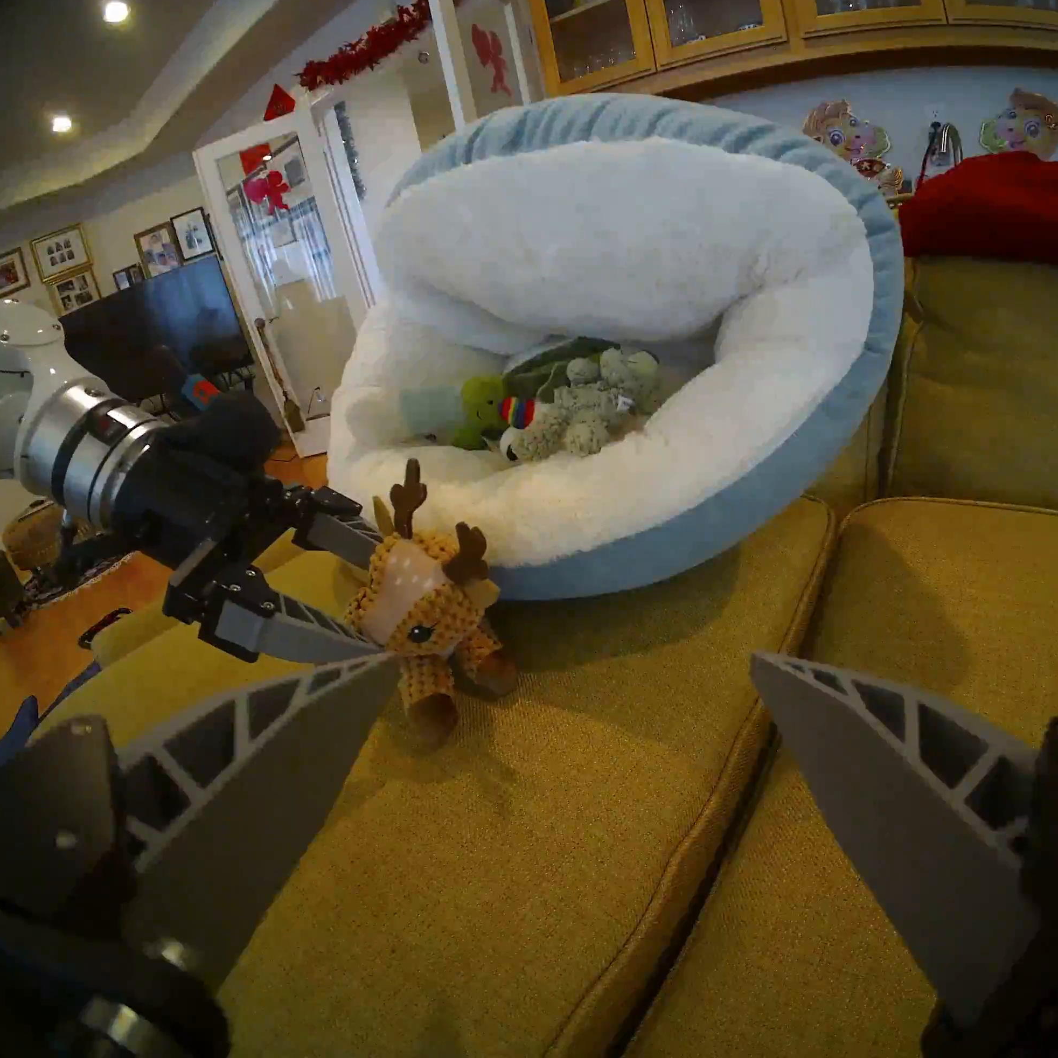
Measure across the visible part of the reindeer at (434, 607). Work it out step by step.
Actual span ≈ 13.4 cm
Opposite edges: (375, 517), (492, 694)
Apparent span = √((492 - 375)² + (694 - 517)²) = 212 px
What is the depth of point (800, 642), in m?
0.381
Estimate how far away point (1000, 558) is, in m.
0.343
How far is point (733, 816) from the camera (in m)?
0.286
